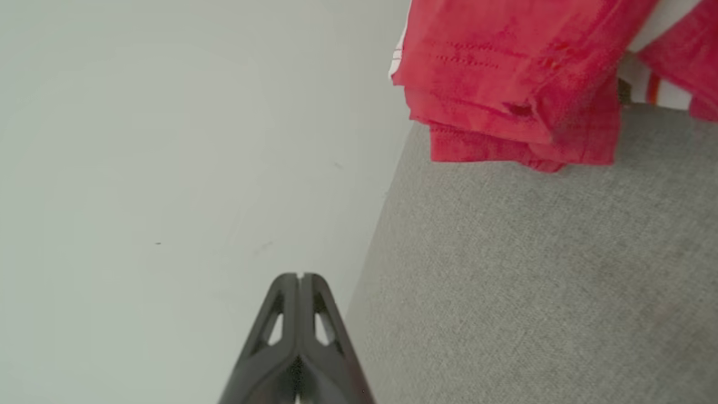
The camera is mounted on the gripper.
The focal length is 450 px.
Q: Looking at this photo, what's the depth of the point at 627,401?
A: 15.9 centimetres
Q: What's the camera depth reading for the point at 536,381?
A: 19.9 centimetres
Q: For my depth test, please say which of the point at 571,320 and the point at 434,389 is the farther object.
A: The point at 434,389
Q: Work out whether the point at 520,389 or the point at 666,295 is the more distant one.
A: The point at 520,389
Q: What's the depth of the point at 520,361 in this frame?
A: 21.1 centimetres
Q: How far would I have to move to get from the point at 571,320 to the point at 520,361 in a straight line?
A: 3.4 centimetres
